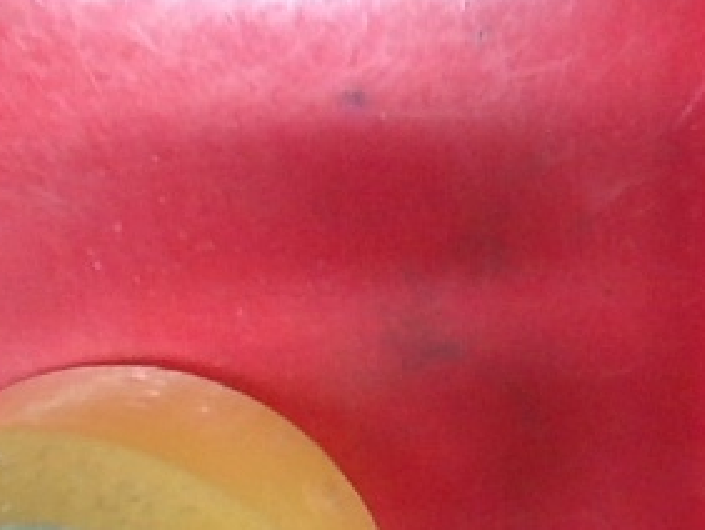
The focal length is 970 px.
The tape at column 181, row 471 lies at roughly 0.130 meters from the camera.
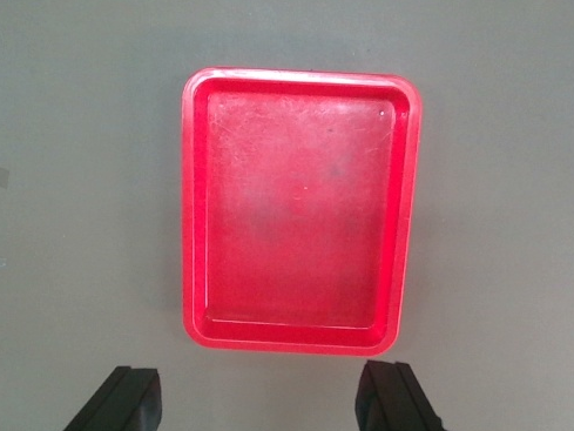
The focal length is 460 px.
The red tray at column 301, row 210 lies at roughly 0.553 meters from the camera.
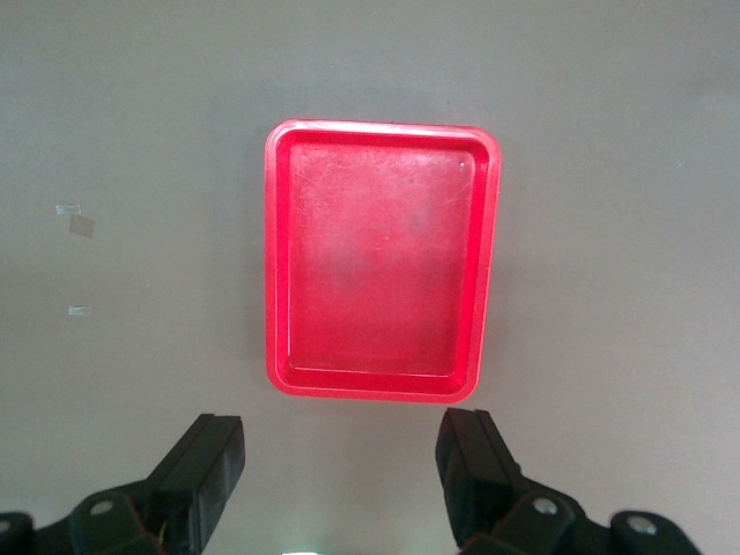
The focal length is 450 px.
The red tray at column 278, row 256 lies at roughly 0.531 meters from the camera.
